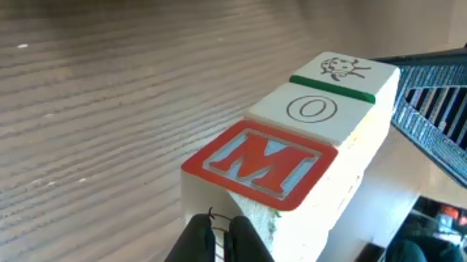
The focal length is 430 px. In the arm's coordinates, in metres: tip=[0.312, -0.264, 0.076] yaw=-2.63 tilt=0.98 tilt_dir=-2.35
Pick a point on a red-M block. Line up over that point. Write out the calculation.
Red-M block: at (258, 165)
Spot straight below the gripper: (11, 152)
Offset right in the picture ~ 0.015 m
Offset up in the picture ~ 0.012 m, after correcting for the viewing angle (in raw pixels, the point is below the landing spot)
Picture right, in the arm's axes = (cos(yaw), sin(yaw)) = (cos(-2.63), sin(-2.63)) = (-0.872, -0.490)
Picture up, in the arm's axes = (-sin(yaw), cos(yaw)) = (0.490, -0.872)
Move = offset right * picture right + offset up * picture up = 0.015 * (-0.872, -0.490) + 0.012 * (0.490, -0.872) = (-0.007, -0.018) m
New position = tip + move = (0.312, -0.264) + (-0.007, -0.018) = (0.305, -0.282) m
Length of the move = sqrt((-0.007)**2 + (-0.018)**2) = 0.019 m
Already lined up (within 0.02 m)? 0.019 < 0.02, so yes
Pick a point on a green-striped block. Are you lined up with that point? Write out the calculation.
Green-striped block: at (343, 72)
Spot straight below the gripper: (11, 152)
Offset right in the picture ~ 0.072 m
Offset up in the picture ~ 0.026 m
Picture right, in the arm's axes = (cos(yaw), sin(yaw)) = (cos(-2.63), sin(-2.63)) = (-0.872, -0.490)
Picture up, in the arm's axes = (-sin(yaw), cos(yaw)) = (0.490, -0.872)
Move = offset right * picture right + offset up * picture up = 0.072 * (-0.872, -0.490) + 0.026 * (0.490, -0.872) = (-0.050, -0.058) m
New position = tip + move = (0.312, -0.264) + (-0.050, -0.058) = (0.262, -0.322) m
Length of the move = sqrt((-0.050)**2 + (-0.058)**2) = 0.077 m
Lined up (within 0.02 m)? 0.077 >= 0.02, so no
